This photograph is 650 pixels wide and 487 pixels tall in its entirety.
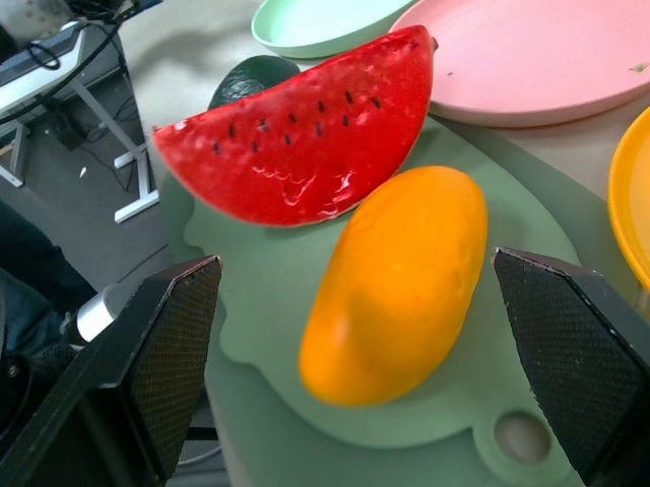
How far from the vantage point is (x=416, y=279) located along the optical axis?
138mm

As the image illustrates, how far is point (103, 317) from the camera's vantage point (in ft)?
1.28

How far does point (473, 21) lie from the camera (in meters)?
0.30

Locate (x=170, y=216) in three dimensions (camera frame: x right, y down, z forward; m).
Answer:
(-0.112, -0.019, 0.299)

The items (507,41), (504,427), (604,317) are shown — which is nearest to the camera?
(604,317)

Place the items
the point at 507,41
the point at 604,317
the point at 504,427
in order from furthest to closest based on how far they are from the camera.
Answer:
the point at 507,41 → the point at 504,427 → the point at 604,317

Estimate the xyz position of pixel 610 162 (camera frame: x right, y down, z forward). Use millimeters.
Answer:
(131, -36, 177)

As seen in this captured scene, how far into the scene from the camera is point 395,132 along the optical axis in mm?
214

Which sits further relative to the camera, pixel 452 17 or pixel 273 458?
pixel 452 17

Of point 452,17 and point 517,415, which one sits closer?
point 517,415

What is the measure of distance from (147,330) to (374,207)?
0.12 metres

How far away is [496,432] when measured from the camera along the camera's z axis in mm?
145

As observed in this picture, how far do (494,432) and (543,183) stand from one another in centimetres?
12.6

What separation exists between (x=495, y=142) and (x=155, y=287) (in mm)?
217

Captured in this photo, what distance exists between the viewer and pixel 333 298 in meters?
0.15

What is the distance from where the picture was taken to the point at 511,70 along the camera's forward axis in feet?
0.84

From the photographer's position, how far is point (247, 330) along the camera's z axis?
21.0cm

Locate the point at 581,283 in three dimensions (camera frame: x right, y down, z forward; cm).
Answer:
(4.7, 0.7, 7.1)

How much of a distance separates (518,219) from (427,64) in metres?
0.09

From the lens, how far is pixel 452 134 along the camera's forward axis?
246 mm

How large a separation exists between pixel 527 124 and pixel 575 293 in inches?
7.33

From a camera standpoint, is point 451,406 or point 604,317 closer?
point 604,317

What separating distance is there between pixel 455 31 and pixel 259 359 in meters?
0.28
